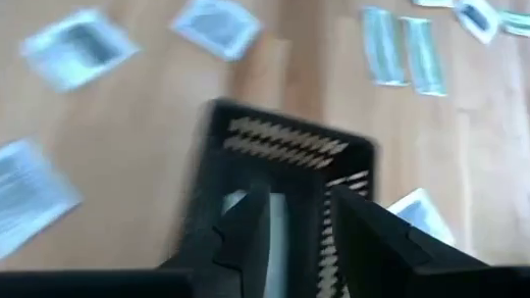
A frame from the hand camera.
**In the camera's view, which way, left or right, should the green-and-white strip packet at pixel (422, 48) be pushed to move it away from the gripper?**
right

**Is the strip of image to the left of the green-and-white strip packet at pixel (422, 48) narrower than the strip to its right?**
no

